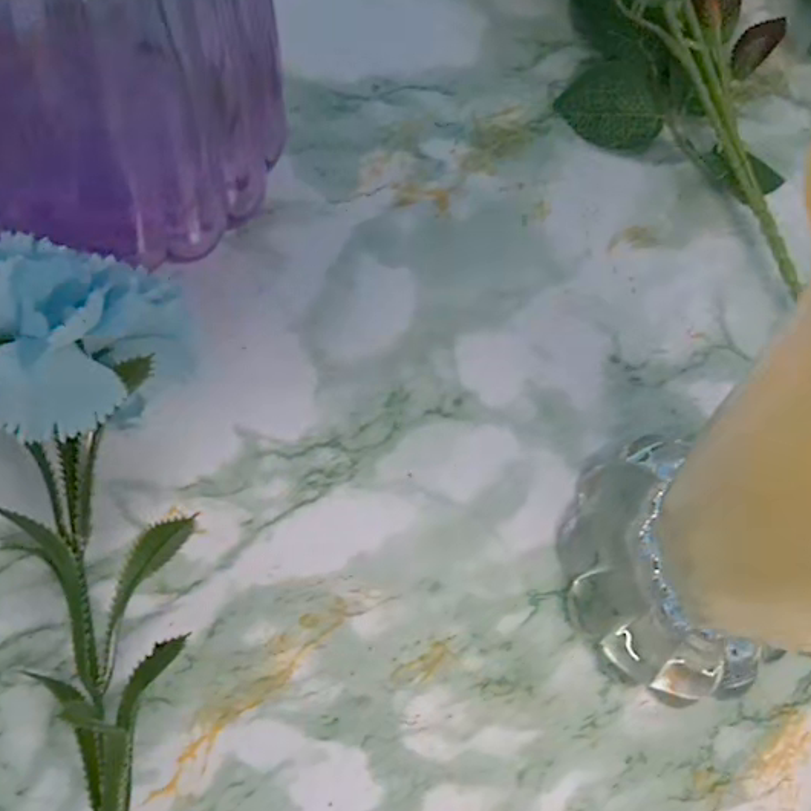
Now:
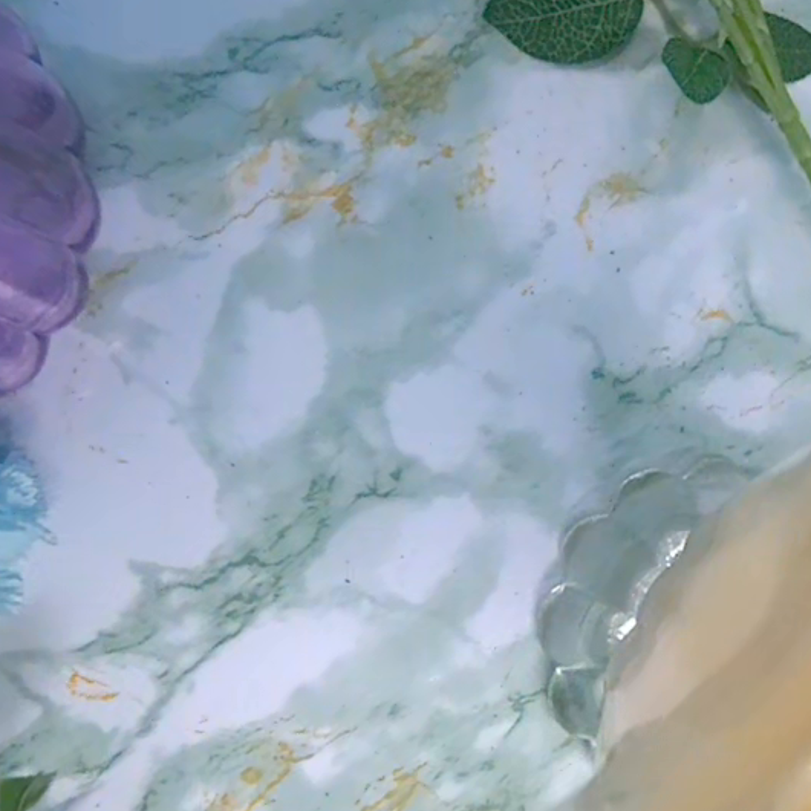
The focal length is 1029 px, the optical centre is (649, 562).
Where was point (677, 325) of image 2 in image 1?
[673, 337]
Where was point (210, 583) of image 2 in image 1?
[299, 456]
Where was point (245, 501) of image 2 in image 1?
[337, 397]
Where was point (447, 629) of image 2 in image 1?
[484, 528]
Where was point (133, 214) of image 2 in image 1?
[287, 175]
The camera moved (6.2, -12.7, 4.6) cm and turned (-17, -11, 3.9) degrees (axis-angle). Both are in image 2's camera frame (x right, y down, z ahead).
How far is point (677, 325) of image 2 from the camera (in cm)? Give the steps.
In image 1: (673, 337)
Lens distortion: small, but non-square pixels can throw off triangulation
Depth ~ 29.2 cm
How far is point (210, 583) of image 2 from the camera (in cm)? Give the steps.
In image 1: (299, 456)
Lens distortion: small
Corrected for the turn = (299, 456) rotated by (17, 11, -3.9) degrees = (475, 159)
Disparity in y = 159 - 583 = -424 px
Pixels from centre = 159 - 562 = -403 px
Depth = (focal length * move down - pixels from centre * move ahead) / disparity = (1029 * (-12.7) - (-403) * 4.6) / (-424) = (-13068.3 - (-1853.8)) / (-424) = -11214.5 / (-424) = 26.4 cm
